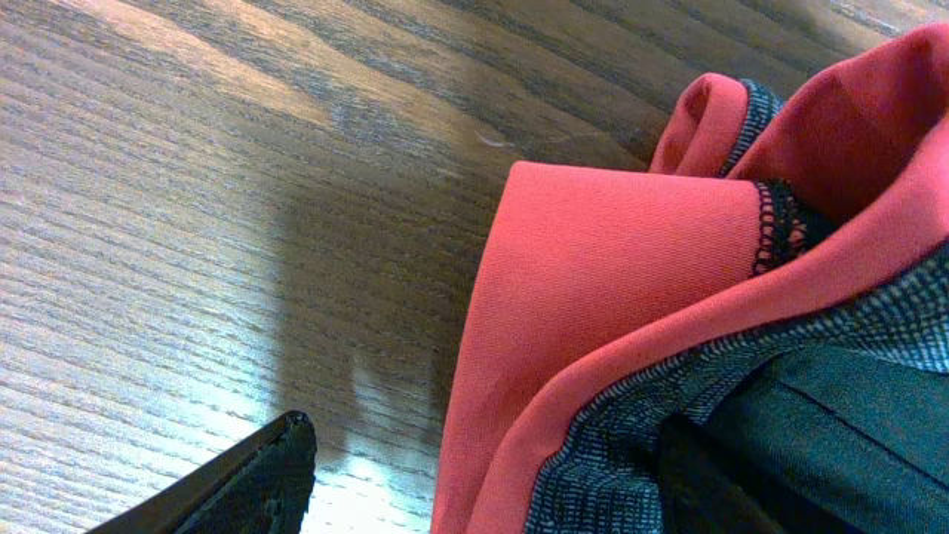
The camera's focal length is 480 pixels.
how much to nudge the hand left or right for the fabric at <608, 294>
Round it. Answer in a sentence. The arm's lateral step to align the jaws with the fabric at <608, 294> is 2 cm to the right.
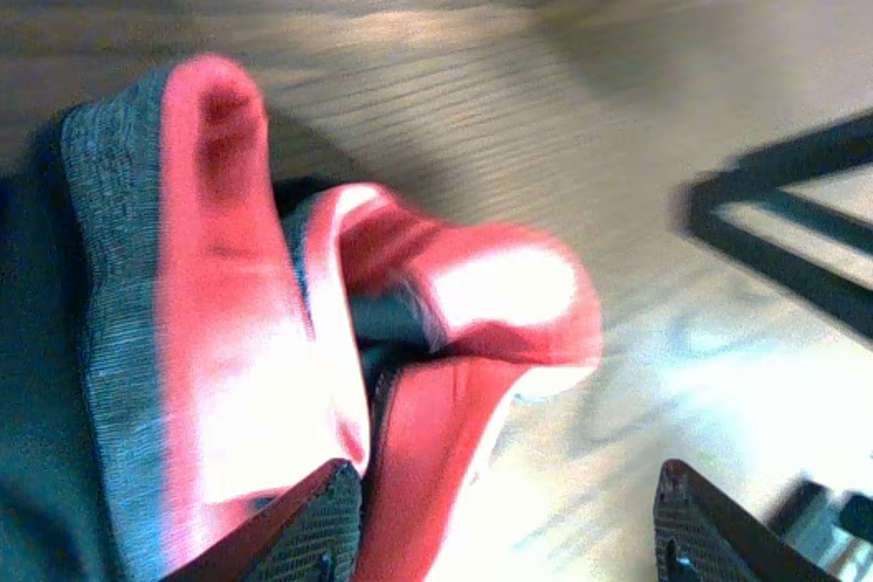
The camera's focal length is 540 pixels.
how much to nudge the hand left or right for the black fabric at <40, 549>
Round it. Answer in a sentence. The arm's lateral step to align the jaws with the black fabric at <40, 549> is 14 cm to the left.
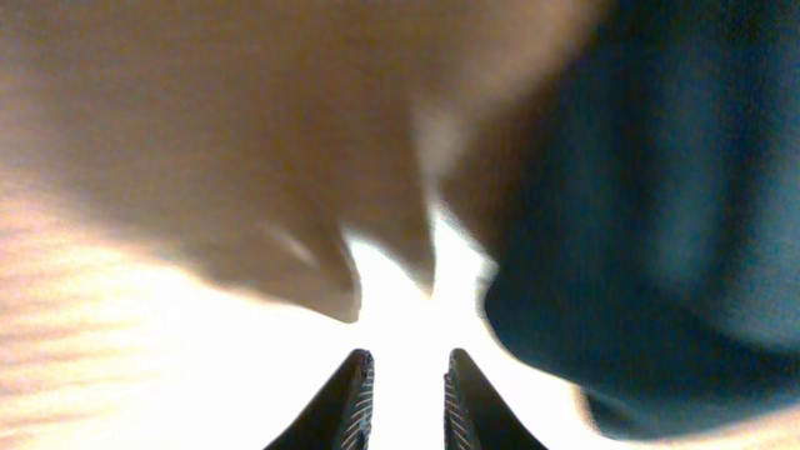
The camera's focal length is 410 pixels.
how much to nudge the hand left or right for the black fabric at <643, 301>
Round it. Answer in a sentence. The arm's lateral step to align the jaws with the black fabric at <643, 301> is 7 cm to the right.
